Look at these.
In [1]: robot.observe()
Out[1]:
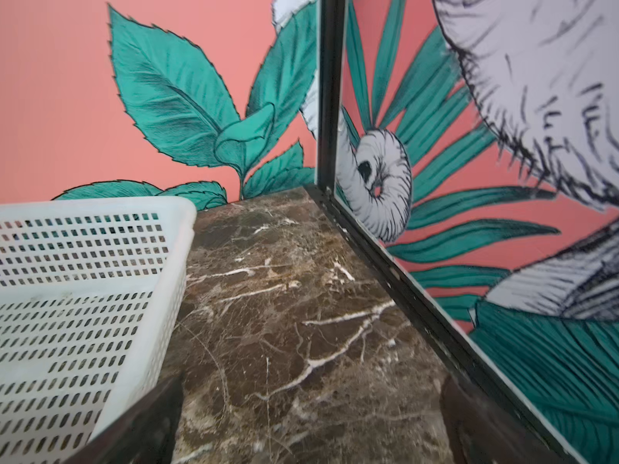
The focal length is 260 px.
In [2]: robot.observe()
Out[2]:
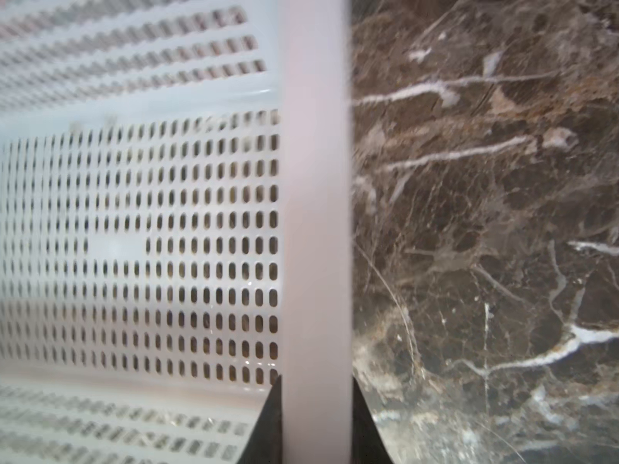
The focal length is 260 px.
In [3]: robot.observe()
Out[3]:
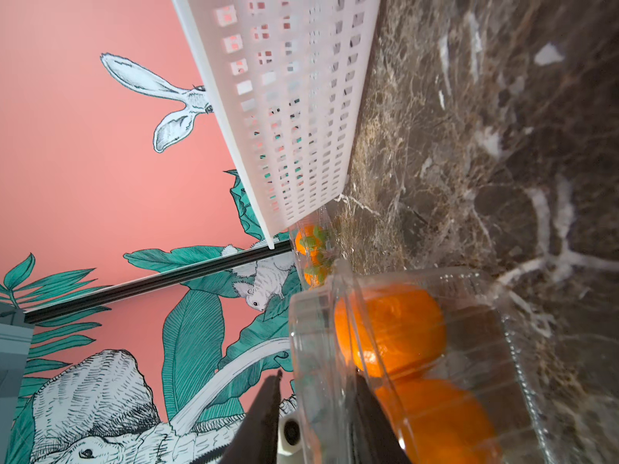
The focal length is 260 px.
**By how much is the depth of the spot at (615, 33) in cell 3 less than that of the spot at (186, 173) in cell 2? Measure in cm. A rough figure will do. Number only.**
12

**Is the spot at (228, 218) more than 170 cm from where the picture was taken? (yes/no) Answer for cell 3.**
No.

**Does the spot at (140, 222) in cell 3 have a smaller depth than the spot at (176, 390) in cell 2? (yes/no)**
No.

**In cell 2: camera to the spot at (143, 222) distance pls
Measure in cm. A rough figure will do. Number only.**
19

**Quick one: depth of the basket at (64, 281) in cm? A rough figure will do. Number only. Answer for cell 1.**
33

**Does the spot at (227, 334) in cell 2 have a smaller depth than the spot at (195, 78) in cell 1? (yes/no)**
Yes.

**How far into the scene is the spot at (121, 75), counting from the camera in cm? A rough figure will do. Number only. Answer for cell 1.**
35

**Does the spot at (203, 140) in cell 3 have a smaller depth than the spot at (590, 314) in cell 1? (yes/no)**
No.

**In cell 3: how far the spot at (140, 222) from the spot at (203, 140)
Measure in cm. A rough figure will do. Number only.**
30

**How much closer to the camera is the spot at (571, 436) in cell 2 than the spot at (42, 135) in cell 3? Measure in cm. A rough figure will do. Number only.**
29

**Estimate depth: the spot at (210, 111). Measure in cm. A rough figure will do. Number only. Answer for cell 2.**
19

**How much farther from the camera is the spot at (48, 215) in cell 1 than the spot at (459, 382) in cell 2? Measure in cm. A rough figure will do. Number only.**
13

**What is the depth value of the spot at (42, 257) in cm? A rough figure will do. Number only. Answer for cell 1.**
31

